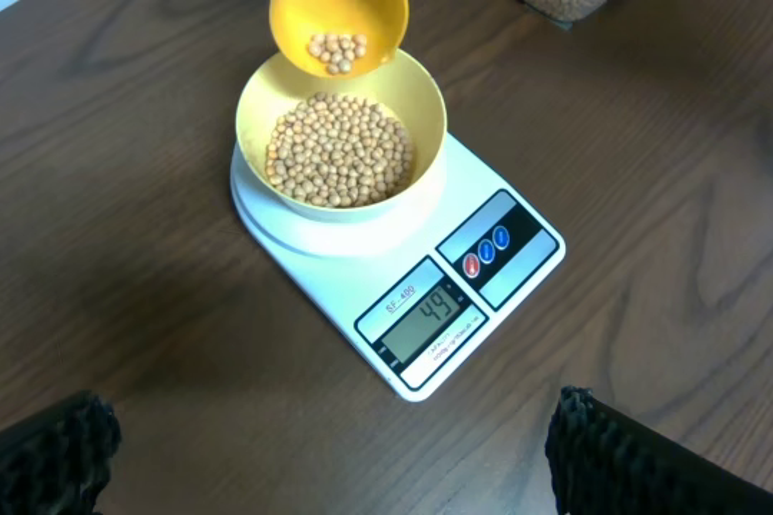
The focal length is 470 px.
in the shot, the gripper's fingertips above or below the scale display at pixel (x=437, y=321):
Below
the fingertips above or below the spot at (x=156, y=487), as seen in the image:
Above
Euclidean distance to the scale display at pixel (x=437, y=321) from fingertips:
20.1 centimetres
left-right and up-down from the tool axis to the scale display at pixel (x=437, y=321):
Right by 6.3 centimetres; down by 8.9 centimetres
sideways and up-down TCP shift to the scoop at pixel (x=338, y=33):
Right by 0.2 centimetres; up by 7.1 centimetres
